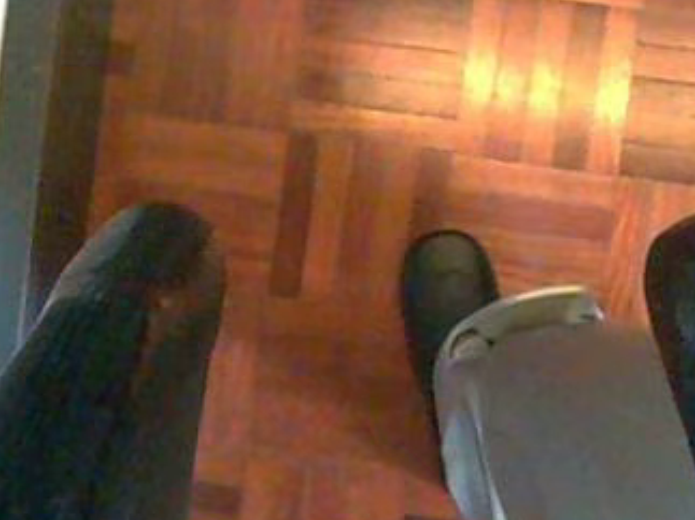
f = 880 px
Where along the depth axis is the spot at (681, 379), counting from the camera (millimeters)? 95
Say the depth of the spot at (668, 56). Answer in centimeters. 62
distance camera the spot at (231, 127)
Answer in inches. 25
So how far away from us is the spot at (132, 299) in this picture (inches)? 3
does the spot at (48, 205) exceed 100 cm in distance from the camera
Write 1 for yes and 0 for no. 0
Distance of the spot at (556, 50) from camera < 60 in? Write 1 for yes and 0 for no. 1
